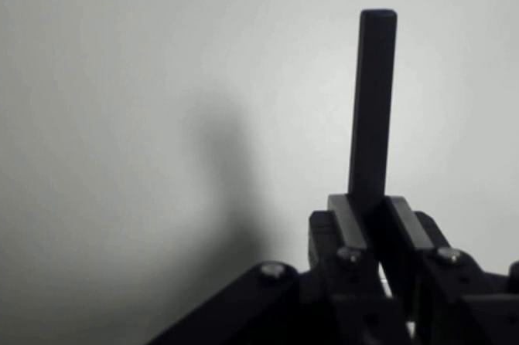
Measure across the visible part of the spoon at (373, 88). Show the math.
True span ~ 5.9 cm
Edge pixels: (365, 214), (379, 9)
Span in pixels = sqrt((379 - 365)**2 + (214 - 9)**2) = 205 px
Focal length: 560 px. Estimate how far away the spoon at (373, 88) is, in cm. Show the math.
Depth = focal length * true span / span in pixels = 560 * 5.9 / 205 = 16.1 cm
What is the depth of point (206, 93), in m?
0.239
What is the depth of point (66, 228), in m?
0.227
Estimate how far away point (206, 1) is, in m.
0.239
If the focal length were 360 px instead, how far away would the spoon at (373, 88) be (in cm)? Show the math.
Depth = focal length * true span / span in pixels = 360 * 5.9 / 205 = 10.4 cm
